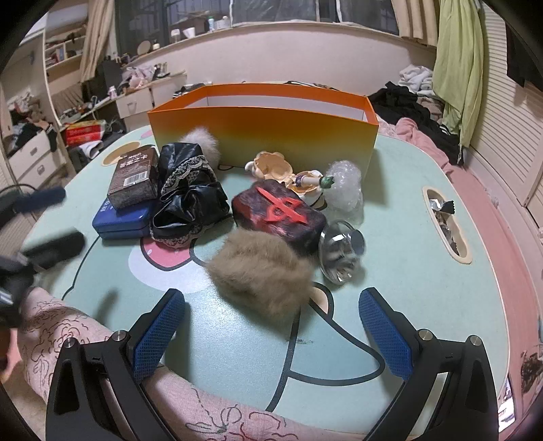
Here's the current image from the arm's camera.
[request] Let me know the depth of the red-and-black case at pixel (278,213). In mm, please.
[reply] It's about 122 millimeters away.
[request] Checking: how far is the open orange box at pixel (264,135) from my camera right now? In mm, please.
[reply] Approximately 162 millimeters.
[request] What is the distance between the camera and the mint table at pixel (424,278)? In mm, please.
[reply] Close to 115 millimeters.
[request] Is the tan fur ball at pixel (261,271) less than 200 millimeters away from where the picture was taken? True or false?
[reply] True
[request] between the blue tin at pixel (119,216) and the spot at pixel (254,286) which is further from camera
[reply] The blue tin at pixel (119,216) is more distant.
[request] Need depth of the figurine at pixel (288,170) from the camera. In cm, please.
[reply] Estimated at 17.0 centimeters.
